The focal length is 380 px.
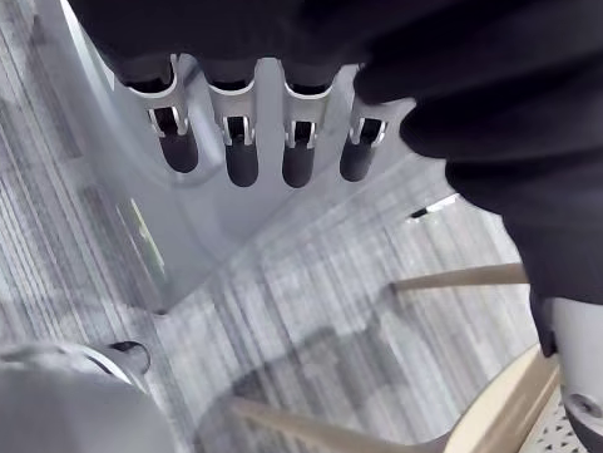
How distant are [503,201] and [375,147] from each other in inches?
3.03

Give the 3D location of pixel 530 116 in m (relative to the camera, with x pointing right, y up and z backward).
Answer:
(0.035, 0.017, -0.057)

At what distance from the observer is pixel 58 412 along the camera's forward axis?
0.501 ft

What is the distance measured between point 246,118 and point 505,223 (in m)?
0.101

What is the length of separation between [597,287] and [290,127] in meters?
0.105

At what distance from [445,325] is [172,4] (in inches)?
31.25

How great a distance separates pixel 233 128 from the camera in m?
0.150

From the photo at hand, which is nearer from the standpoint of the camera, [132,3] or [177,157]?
[132,3]

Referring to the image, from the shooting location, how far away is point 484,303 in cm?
80.4

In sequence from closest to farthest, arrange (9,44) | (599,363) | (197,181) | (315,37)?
(315,37), (599,363), (197,181), (9,44)

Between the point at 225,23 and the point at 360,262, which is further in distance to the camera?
the point at 360,262

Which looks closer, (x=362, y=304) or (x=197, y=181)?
(x=197, y=181)

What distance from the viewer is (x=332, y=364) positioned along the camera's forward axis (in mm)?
658

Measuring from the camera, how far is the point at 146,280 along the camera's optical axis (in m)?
0.568

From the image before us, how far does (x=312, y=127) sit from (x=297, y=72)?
1.34 inches

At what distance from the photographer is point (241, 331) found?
1.995 feet

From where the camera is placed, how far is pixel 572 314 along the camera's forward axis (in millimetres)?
104

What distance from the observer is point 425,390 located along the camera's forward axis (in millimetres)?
709

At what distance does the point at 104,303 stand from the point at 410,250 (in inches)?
21.81

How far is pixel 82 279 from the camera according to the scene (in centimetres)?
54.1

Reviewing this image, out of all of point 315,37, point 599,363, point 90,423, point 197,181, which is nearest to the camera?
point 315,37

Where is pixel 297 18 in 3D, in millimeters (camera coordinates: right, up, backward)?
(-1, 36, -66)

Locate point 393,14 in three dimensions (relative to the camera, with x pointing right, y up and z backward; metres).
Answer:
(0.014, 0.032, -0.057)
